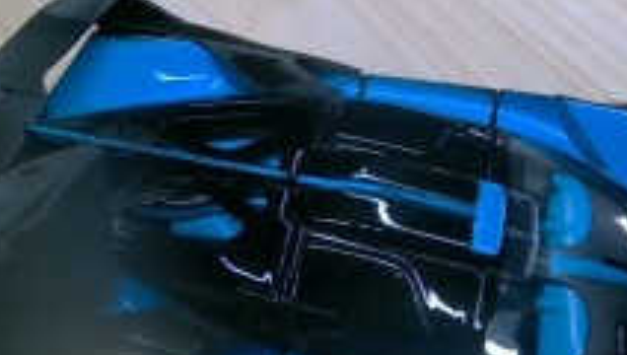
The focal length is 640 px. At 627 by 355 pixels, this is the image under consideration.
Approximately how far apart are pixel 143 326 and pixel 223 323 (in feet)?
0.038

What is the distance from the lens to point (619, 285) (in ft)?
0.309

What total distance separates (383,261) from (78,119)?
0.190ft

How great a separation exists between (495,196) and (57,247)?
5.7 cm

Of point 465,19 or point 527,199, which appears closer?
point 527,199

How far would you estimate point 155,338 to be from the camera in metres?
0.094

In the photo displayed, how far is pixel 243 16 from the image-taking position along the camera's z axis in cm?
15.9

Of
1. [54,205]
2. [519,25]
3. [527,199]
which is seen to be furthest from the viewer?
[519,25]

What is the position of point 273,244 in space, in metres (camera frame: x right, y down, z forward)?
(-0.006, 0.009, 0.092)

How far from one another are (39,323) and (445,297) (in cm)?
5.0

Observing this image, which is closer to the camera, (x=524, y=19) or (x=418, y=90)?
(x=418, y=90)

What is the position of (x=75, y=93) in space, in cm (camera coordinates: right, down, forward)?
(-4.1, -1.5, 11.3)

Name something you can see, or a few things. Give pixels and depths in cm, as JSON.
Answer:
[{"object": "blue toy car", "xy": [383, 270], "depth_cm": 8.9}]

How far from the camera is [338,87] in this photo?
4.40 inches

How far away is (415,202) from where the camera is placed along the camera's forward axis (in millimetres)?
91

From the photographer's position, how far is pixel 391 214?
0.296 ft

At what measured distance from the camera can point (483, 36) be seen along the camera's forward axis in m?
0.151

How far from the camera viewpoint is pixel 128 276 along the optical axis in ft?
0.319
